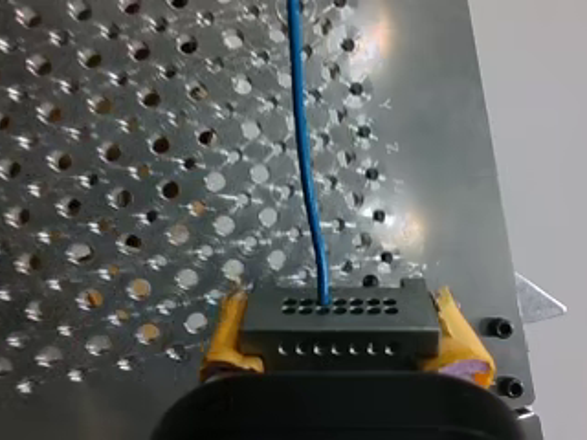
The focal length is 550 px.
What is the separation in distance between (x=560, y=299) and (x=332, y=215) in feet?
0.444

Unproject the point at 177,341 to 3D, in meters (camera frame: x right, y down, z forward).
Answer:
(-0.050, 0.053, 0.243)

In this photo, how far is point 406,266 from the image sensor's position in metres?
0.256

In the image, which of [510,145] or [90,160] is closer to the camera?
[90,160]

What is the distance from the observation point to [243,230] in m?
0.247

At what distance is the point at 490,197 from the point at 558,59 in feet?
0.311

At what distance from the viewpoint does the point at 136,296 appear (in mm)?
241

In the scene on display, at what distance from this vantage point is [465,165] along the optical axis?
26.0 cm

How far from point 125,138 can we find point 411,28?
0.454 feet

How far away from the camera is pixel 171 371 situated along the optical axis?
24.3 centimetres

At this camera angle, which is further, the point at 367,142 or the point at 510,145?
the point at 510,145

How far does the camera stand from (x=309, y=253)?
25.0cm

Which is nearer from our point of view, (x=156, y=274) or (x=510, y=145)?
(x=156, y=274)

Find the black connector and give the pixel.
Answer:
(338, 327)

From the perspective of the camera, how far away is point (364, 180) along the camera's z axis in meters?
0.254

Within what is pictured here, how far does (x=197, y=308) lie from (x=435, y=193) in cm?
12.2

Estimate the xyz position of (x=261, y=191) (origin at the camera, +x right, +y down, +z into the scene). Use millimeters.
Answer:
(-14, -13, 248)

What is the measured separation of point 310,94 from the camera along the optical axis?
25.3cm
